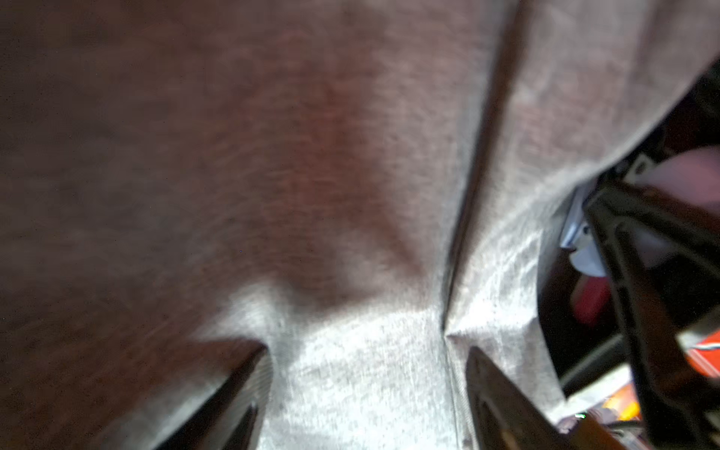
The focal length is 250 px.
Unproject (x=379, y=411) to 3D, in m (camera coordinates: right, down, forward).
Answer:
(0.007, 0.087, 0.121)

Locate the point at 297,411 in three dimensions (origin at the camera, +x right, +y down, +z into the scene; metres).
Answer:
(-0.028, 0.076, 0.106)

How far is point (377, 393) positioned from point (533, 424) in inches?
2.87

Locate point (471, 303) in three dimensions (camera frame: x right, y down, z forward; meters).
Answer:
(0.050, 0.037, 0.117)

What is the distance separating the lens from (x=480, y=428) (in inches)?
3.24

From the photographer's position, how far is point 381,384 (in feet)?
0.39

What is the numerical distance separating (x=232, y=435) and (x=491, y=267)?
0.11 m

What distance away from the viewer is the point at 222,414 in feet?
0.21

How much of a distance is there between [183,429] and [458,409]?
0.13 m

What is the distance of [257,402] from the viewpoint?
85 millimetres

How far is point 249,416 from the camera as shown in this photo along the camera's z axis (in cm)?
8.2

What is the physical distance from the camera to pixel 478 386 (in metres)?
0.08

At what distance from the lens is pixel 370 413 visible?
119 millimetres

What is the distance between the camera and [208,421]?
62mm

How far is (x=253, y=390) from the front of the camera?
8.1 cm
